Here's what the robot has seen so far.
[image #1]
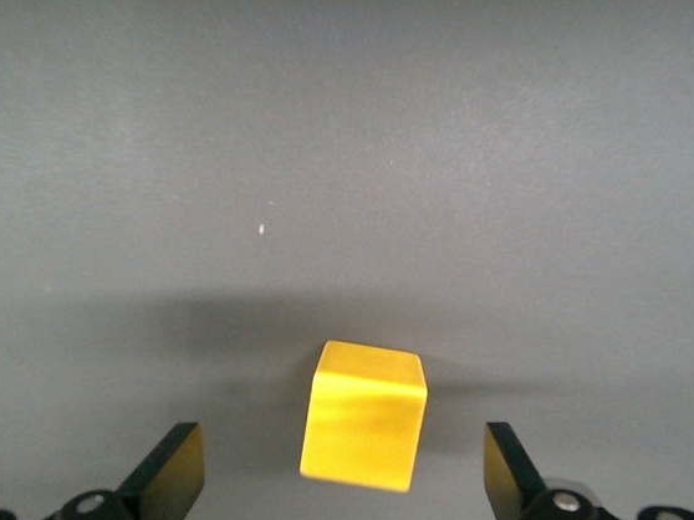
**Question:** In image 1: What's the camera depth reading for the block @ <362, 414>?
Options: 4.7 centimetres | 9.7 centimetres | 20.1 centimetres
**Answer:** 20.1 centimetres

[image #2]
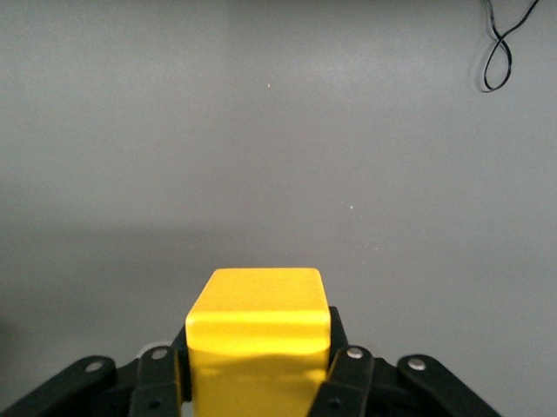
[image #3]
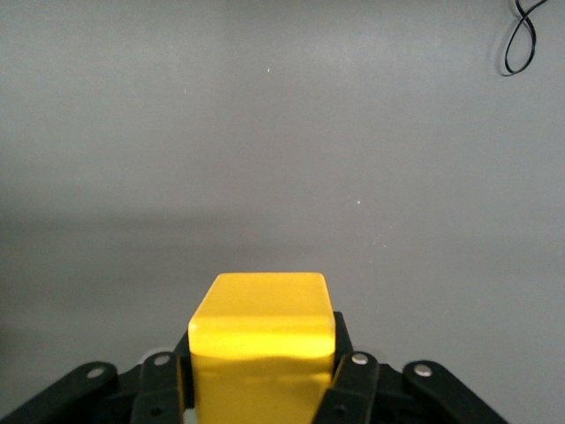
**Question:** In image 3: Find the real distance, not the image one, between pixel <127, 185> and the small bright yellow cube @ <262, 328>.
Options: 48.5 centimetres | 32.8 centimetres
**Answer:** 48.5 centimetres

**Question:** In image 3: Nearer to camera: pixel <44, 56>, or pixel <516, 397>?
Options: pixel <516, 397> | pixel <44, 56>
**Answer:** pixel <44, 56>

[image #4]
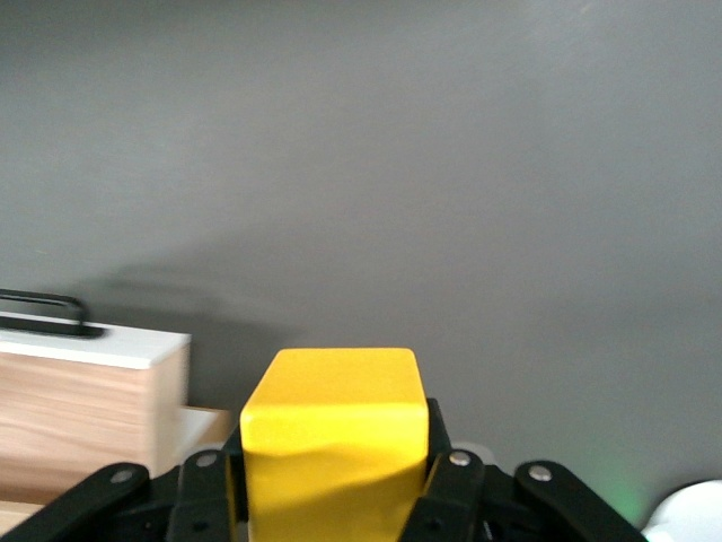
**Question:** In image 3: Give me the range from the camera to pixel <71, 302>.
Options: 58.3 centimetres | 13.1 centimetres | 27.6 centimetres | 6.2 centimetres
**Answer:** 58.3 centimetres

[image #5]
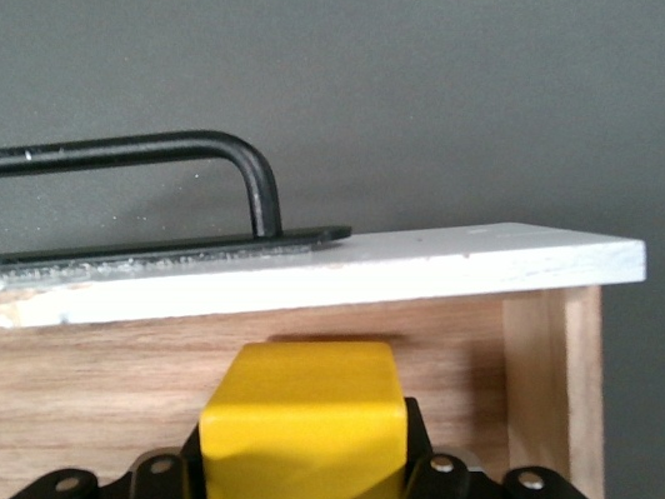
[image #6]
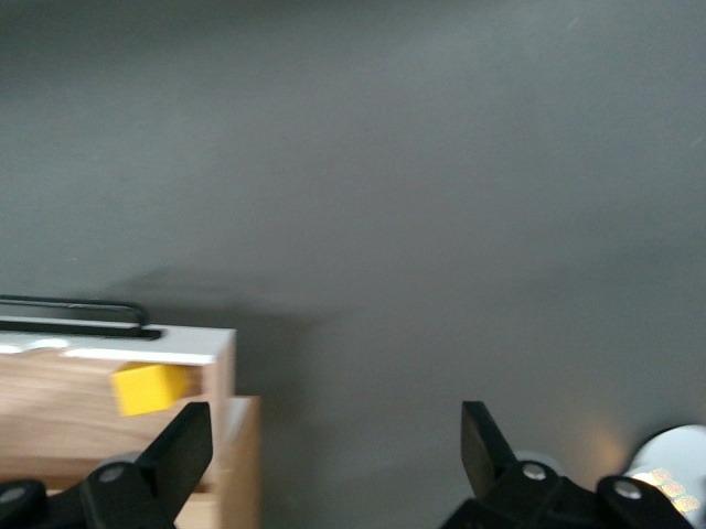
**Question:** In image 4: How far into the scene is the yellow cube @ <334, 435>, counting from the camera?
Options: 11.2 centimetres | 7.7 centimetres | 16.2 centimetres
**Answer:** 11.2 centimetres

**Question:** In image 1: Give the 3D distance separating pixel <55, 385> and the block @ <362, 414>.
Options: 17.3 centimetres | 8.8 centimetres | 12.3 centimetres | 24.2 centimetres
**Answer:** 17.3 centimetres

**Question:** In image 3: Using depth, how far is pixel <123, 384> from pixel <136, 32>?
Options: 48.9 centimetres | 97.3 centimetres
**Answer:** 48.9 centimetres

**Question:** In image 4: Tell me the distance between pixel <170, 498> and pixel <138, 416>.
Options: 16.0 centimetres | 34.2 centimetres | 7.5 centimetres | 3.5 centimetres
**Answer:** 34.2 centimetres

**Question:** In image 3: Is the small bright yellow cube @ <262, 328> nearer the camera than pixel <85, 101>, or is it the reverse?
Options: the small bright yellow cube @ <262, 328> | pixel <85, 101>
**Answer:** the small bright yellow cube @ <262, 328>

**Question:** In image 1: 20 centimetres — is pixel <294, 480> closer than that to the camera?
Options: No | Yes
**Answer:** No

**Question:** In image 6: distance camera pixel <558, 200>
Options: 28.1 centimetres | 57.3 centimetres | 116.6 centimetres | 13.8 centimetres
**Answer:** 57.3 centimetres

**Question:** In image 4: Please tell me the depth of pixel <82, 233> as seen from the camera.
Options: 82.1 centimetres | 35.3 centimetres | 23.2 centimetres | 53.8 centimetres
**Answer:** 53.8 centimetres

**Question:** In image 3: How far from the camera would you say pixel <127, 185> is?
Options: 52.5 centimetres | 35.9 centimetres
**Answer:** 52.5 centimetres

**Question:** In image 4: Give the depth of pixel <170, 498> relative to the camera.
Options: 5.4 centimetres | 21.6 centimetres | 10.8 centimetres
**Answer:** 10.8 centimetres

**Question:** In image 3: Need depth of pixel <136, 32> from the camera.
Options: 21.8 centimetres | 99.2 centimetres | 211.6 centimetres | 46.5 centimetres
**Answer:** 46.5 centimetres

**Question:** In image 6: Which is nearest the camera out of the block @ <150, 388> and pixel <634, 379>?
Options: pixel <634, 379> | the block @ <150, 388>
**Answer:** the block @ <150, 388>

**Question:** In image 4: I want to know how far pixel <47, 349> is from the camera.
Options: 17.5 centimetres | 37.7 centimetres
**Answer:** 37.7 centimetres

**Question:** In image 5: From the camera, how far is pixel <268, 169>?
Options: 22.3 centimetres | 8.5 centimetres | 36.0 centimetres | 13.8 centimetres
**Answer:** 13.8 centimetres

